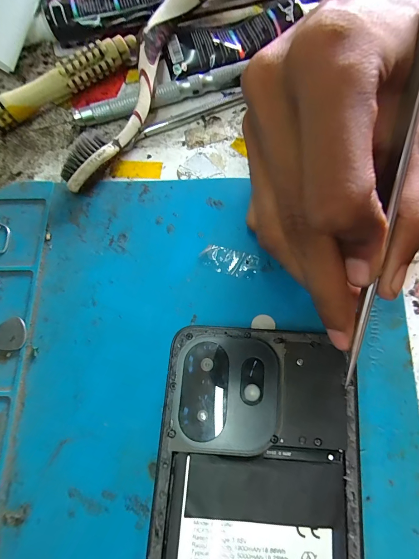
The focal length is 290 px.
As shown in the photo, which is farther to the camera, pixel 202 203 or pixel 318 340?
pixel 202 203

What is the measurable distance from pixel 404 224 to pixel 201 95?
5.19 inches

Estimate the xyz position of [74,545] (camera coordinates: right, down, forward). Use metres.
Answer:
(-0.049, 0.099, 0.111)

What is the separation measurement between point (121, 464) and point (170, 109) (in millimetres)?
175

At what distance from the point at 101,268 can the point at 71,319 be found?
26mm

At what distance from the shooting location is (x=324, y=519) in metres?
0.10

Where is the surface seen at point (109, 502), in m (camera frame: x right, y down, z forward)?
(-0.038, 0.087, 0.114)

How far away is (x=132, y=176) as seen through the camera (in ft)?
0.52

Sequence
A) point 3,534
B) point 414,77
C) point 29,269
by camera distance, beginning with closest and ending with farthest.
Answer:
point 414,77
point 3,534
point 29,269

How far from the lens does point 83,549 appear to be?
0.11m

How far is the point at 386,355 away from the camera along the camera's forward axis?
0.12 m

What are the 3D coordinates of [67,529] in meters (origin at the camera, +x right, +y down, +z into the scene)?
(-0.052, 0.094, 0.112)

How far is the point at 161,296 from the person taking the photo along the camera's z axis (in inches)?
5.37

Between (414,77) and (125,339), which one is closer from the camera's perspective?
(414,77)

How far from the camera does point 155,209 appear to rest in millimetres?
149

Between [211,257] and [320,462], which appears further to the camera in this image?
[211,257]

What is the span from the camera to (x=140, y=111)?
0.508ft

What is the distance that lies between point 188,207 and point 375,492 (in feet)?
0.47

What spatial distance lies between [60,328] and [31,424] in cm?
3.9

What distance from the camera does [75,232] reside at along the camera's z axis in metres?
0.15

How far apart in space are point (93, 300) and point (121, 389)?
0.137 feet

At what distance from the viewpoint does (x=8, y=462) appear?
0.12m

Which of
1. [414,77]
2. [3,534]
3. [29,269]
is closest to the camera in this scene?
[414,77]
